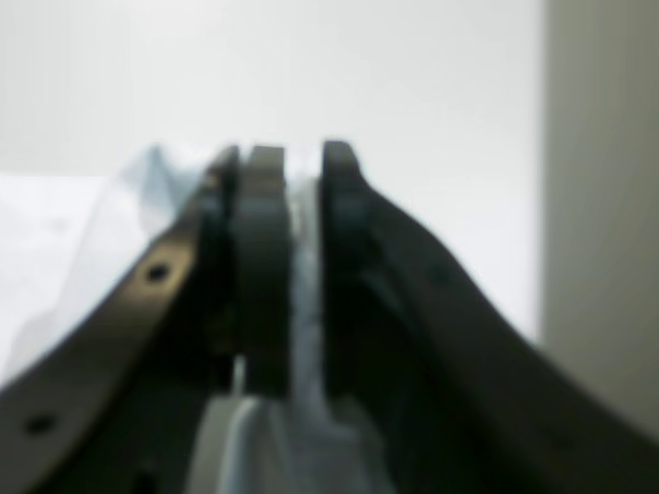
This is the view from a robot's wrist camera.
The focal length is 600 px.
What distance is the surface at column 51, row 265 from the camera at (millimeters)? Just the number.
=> 257
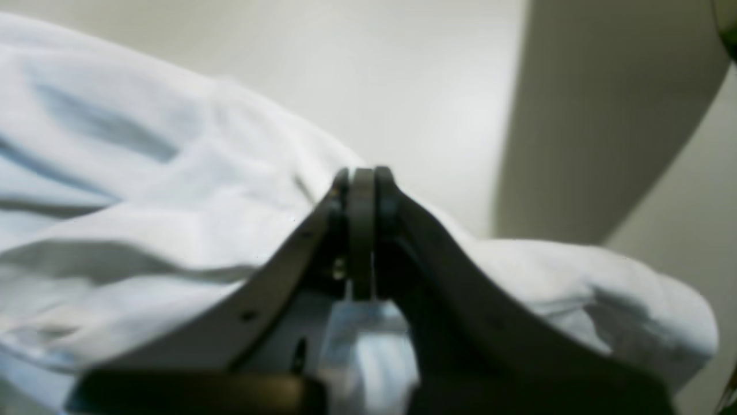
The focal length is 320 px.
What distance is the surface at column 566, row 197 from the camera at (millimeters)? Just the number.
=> 212
